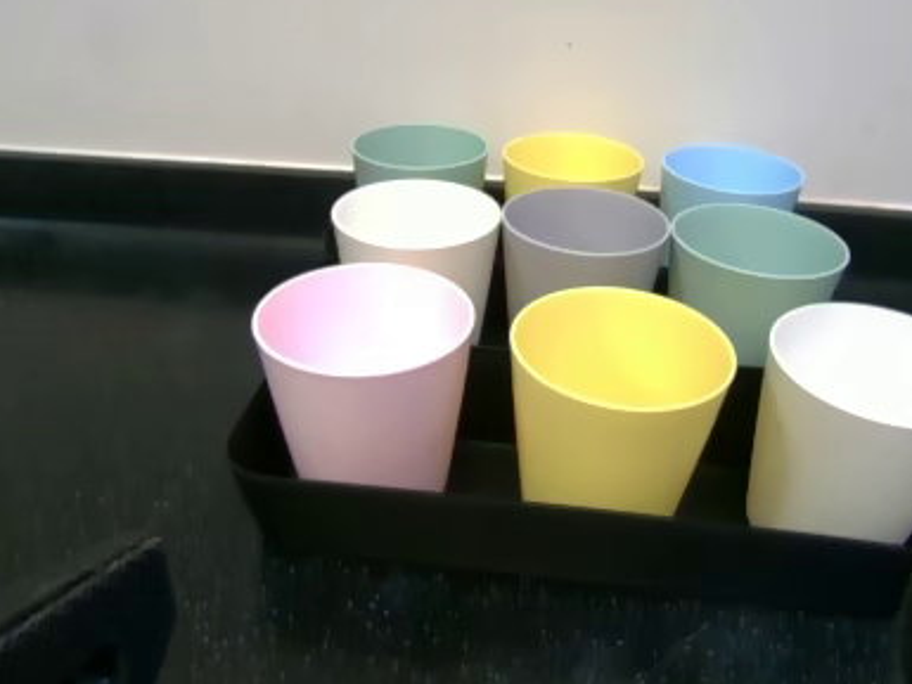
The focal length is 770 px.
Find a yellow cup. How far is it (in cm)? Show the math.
Pixel: (624, 363)
Endpoints: (605, 507), (629, 290)
Size in pixels = sqrt((629 - 605)^2 + (507 - 290)^2) = 218 px
True size: about 8.4 cm
Distance = focal length * true size / size in pixels = 770 * 8.4 / 218 = 29.7 cm
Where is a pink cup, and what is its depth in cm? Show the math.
Pixel: (361, 323)
Endpoints: (347, 482), (369, 263)
Size in pixels = sqrt((369 - 347)^2 + (482 - 263)^2) = 220 px
True size: about 8.4 cm
Distance = focal length * true size / size in pixels = 770 * 8.4 / 220 = 29.4 cm
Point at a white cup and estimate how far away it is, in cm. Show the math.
Pixel: (908, 403)
Endpoints: (863, 538), (894, 310)
Size in pixels = sqrt((894 - 863)^2 + (538 - 310)^2) = 230 px
True size: about 8.4 cm
Distance = focal length * true size / size in pixels = 770 * 8.4 / 230 = 28.1 cm
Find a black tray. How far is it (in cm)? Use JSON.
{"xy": [467, 528], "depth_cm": 27.0}
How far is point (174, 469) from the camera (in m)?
0.33
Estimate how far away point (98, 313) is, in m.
0.43
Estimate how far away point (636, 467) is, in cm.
25.8
